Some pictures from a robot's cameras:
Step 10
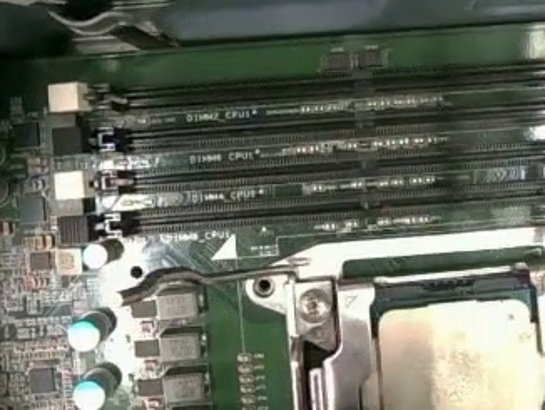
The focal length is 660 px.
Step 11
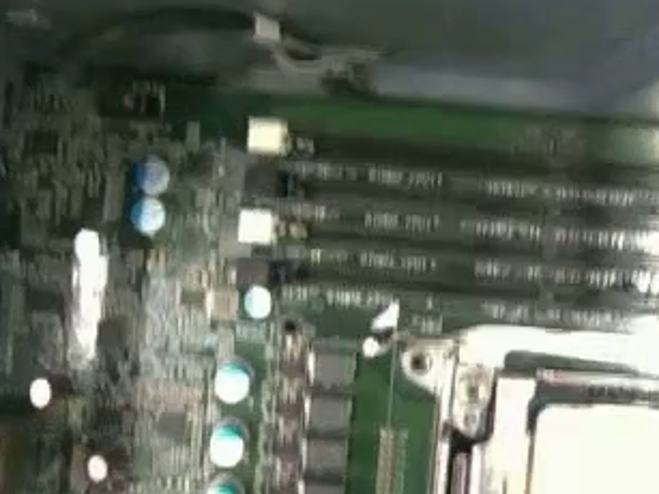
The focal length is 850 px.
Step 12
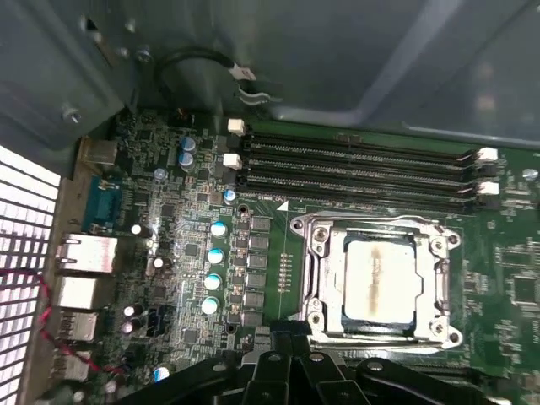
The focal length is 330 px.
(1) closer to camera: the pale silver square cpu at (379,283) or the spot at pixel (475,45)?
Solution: the spot at pixel (475,45)
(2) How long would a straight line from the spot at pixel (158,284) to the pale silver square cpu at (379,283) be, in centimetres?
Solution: 12.4 cm
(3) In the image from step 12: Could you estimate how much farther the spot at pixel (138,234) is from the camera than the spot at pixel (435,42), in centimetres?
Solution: 4.9 cm
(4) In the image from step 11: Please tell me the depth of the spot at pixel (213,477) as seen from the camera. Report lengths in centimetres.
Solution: 21.1 cm
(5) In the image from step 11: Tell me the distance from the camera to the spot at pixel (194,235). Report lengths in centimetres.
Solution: 21.1 cm
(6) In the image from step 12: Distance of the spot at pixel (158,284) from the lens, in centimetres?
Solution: 18.6 cm
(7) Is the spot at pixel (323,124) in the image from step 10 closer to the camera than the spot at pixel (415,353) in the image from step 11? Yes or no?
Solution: yes
